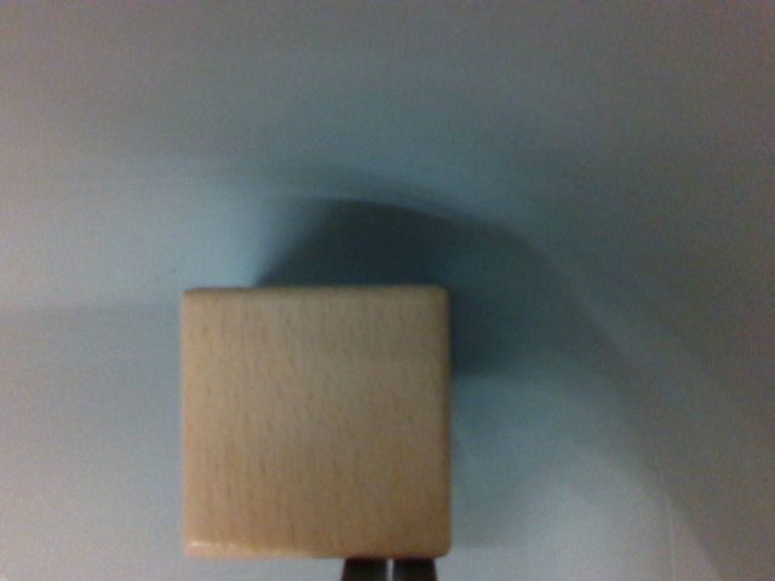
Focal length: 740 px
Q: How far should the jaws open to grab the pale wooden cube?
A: 0.044 meters
